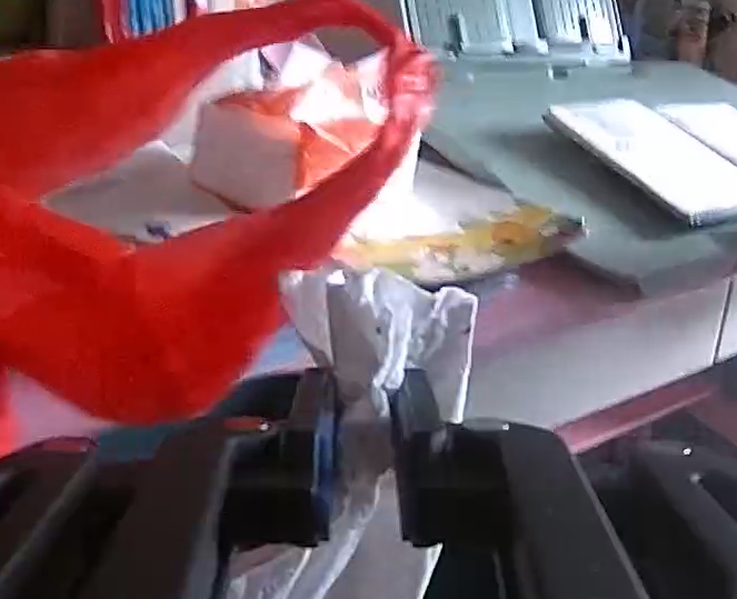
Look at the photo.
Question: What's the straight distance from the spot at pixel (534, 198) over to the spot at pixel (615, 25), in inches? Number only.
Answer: 19.2

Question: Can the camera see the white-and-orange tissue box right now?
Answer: Yep.

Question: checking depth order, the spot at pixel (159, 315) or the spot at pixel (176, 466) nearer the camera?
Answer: spot at pixel (176, 466)

